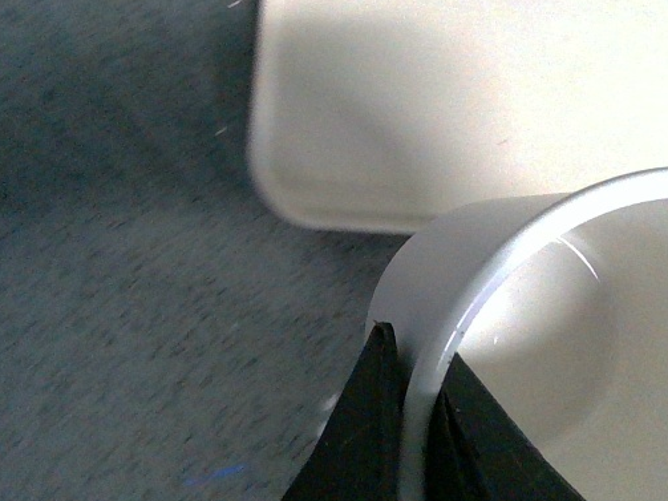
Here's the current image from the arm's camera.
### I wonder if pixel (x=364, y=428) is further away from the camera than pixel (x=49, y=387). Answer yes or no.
No

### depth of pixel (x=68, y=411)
0.213 metres

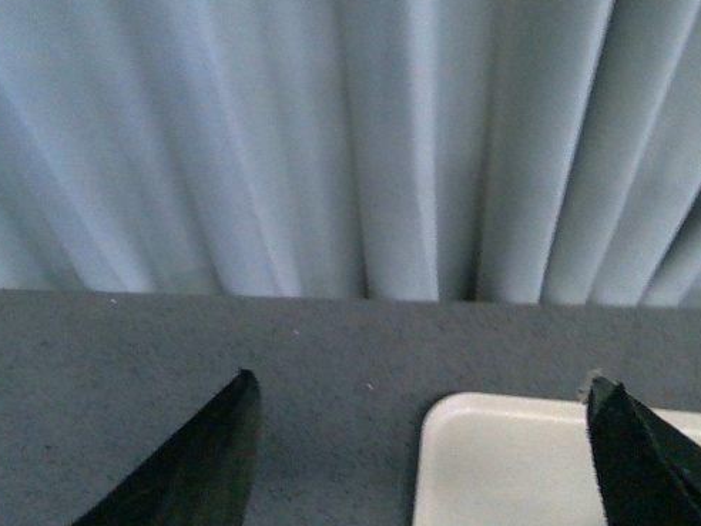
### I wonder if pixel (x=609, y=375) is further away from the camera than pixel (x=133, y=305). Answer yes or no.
No

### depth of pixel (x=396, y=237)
0.434 metres

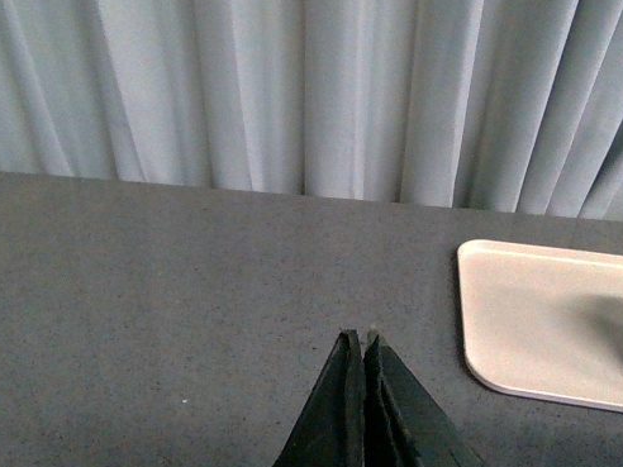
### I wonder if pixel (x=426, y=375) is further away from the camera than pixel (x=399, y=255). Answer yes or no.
No

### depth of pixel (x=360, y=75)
0.597 metres

